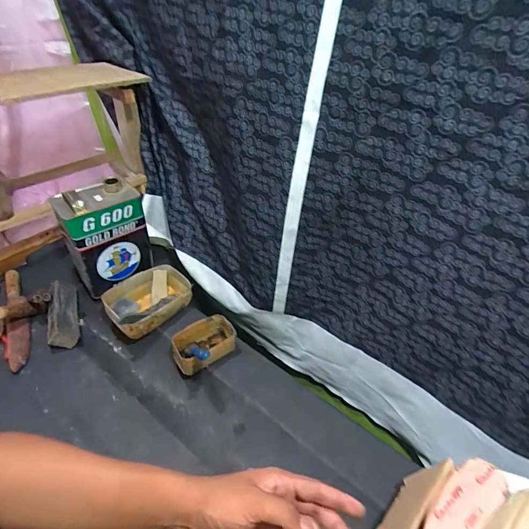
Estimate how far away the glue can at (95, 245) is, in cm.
80.7
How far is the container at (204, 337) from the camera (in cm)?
72.3
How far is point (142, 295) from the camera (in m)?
0.760
